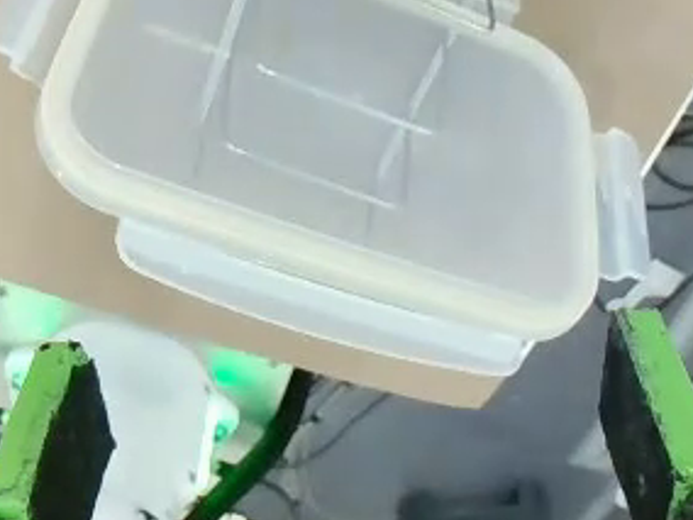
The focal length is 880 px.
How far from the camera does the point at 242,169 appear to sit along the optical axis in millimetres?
250

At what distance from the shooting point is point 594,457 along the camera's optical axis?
1905 millimetres

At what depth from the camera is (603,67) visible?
381 mm

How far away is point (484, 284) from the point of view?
0.264m

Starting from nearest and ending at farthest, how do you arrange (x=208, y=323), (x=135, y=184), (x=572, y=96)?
(x=135, y=184) < (x=572, y=96) < (x=208, y=323)

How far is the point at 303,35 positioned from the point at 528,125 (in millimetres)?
85

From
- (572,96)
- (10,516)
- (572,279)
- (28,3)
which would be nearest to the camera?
(10,516)

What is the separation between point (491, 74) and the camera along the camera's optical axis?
31.5 centimetres

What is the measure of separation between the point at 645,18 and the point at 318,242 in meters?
0.209

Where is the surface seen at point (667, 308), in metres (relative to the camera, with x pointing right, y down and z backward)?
(0.627, 0.106, -1.672)

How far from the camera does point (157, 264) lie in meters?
0.225

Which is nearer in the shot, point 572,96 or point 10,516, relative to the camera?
point 10,516

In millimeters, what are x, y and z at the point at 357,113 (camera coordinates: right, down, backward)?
(3, -47, -281)

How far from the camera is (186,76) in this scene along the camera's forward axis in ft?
0.854

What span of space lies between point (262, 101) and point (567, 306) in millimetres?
114

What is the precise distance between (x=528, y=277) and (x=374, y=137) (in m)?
0.065

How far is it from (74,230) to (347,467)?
155.1 cm

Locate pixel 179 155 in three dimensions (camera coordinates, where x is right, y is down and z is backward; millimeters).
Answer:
(-47, -29, -243)

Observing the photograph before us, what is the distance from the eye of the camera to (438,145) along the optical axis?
287 mm

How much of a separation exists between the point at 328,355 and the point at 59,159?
0.894 ft

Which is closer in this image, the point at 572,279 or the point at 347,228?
the point at 347,228

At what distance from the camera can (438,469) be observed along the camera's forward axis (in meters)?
1.915

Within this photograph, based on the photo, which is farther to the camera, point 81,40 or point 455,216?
point 455,216
